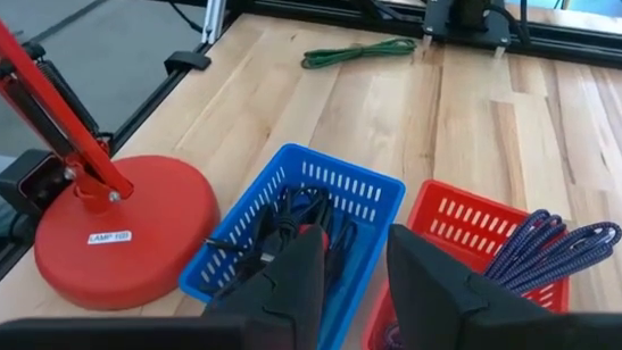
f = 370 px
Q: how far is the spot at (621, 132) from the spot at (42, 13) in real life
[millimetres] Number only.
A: 2924
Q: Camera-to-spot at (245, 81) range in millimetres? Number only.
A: 489
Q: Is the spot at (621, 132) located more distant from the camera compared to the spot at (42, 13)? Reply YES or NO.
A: NO
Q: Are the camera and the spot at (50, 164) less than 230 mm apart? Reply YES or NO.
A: NO
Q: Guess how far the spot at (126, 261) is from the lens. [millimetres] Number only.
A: 287
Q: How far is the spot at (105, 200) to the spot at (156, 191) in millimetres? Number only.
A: 41
